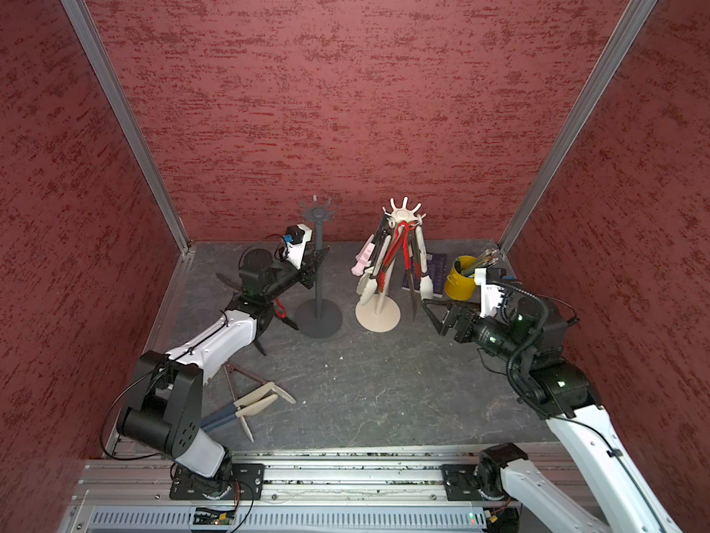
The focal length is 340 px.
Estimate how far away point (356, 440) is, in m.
0.814
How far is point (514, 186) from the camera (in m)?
1.078
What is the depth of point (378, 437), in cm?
82.2
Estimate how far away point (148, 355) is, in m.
0.476
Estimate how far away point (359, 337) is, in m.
0.993
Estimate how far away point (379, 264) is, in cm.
79.5
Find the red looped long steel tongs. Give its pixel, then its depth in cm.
(405, 226), 70.9 cm
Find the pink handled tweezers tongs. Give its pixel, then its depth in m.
(363, 256), 0.796 m
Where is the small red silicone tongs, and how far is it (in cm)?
(403, 226), 70.3 cm
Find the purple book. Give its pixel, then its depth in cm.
(438, 262), 116.7 cm
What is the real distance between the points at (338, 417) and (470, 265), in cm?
59.2
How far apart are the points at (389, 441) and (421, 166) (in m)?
0.772
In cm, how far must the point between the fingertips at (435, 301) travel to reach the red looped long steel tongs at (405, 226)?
16.9
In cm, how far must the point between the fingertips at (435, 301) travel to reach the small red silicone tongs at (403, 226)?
17.0
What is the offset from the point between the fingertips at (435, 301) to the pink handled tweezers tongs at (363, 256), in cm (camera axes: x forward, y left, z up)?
10.5, 13.8, 9.9
